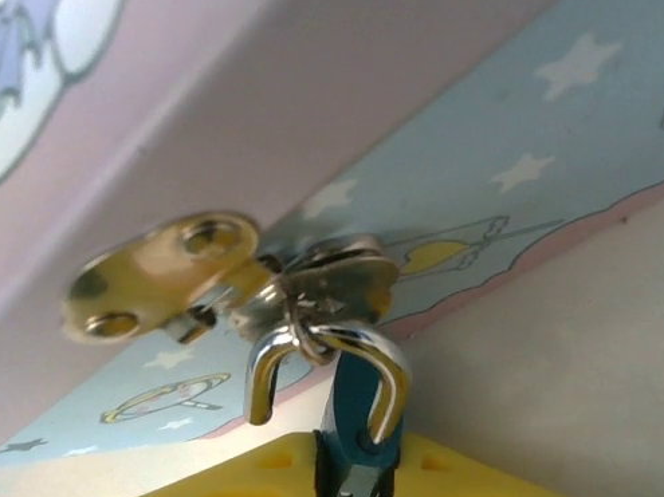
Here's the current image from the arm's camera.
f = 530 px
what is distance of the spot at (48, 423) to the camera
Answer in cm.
8.4

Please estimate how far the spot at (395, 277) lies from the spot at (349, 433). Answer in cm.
2.7

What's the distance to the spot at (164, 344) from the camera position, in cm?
7.0

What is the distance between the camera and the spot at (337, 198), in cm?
5.3

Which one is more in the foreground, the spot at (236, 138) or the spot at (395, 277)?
spot at (236, 138)

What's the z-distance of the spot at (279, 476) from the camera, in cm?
7.3

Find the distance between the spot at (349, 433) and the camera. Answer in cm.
7.7

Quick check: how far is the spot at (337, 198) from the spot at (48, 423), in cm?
6.5

